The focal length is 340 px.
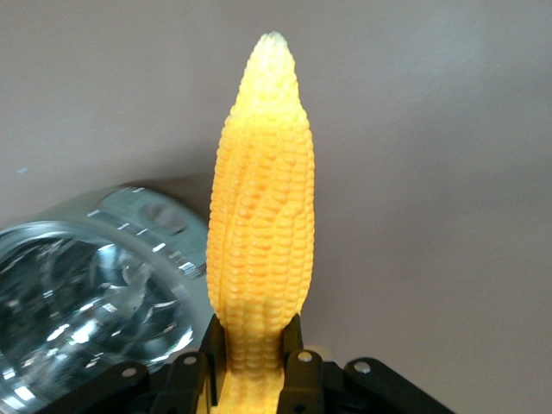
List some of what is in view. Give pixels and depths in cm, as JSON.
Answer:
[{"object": "pot", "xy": [85, 302], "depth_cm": 36.9}, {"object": "corn", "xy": [263, 215], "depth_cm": 13.1}]

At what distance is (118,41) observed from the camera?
0.350m

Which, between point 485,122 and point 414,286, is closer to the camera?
point 485,122

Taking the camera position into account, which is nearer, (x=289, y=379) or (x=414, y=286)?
(x=289, y=379)

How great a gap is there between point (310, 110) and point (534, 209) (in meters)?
0.266

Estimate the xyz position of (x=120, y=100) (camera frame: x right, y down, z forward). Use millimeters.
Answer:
(-175, -120, 367)

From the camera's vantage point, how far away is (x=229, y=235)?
0.134 m

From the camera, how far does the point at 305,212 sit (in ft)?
0.452

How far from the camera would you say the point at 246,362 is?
0.136m

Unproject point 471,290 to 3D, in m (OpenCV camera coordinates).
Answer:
(0.230, 0.098, 0.394)

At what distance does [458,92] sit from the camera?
0.335 meters

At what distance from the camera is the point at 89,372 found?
0.369m

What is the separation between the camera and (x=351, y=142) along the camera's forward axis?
0.359 m

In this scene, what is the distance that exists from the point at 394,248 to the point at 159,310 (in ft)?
0.904

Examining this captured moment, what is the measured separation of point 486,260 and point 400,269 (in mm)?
96

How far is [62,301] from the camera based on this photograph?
0.359 metres

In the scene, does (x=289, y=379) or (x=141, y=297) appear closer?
(x=289, y=379)

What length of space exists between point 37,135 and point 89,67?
10.5cm
